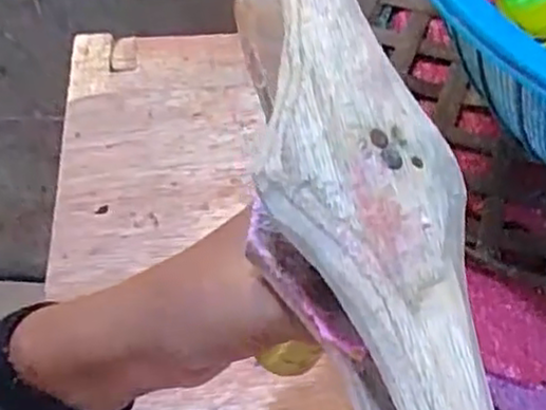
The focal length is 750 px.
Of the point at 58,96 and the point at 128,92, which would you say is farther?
the point at 58,96

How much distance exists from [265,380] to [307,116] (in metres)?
0.239

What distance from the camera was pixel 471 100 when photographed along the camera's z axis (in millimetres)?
536

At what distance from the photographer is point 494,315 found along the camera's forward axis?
438mm

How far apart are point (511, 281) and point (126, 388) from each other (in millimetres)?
251

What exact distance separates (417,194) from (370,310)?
0.041m

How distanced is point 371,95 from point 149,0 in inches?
28.79

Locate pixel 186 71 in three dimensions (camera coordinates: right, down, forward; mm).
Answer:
(-65, -103, 605)

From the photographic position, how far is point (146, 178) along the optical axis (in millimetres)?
536

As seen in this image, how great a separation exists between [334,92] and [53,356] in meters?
0.153

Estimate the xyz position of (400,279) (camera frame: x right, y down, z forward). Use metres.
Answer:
(0.038, 0.022, 0.217)

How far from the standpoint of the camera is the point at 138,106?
0.572 m

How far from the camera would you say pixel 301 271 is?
10.41 inches

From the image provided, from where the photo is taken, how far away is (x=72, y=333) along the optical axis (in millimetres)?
304

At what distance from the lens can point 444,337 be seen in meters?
0.207

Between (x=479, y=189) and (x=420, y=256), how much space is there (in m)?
0.288

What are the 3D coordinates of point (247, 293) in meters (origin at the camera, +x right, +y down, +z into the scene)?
(-0.009, 0.033, 0.280)

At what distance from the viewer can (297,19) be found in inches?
10.84

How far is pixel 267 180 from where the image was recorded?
23.8 centimetres
